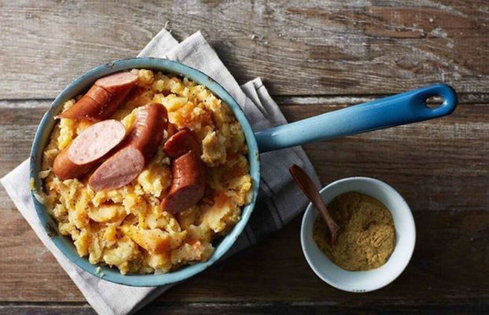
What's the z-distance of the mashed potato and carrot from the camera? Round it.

0.81 m

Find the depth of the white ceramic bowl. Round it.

0.90 m

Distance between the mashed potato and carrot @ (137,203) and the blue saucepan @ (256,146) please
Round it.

0.11 m

